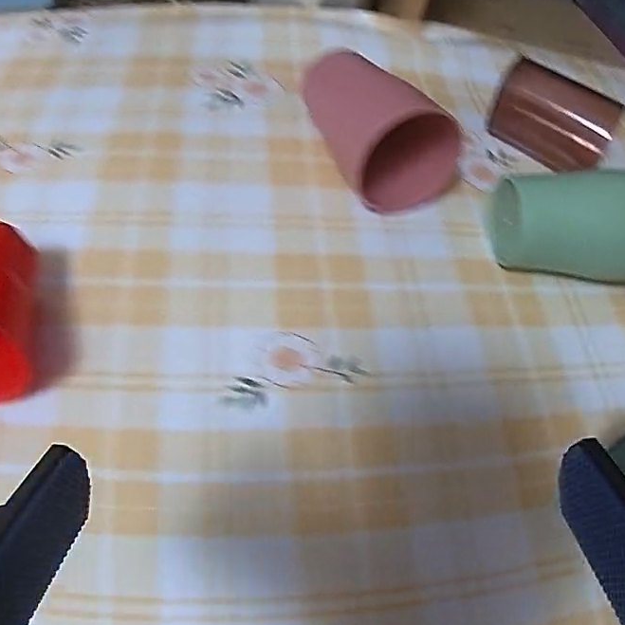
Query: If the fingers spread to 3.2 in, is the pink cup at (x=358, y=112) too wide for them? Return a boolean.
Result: false
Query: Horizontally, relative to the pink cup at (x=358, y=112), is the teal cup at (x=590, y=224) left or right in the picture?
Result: right
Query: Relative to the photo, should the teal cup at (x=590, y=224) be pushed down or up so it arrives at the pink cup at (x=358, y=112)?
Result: up
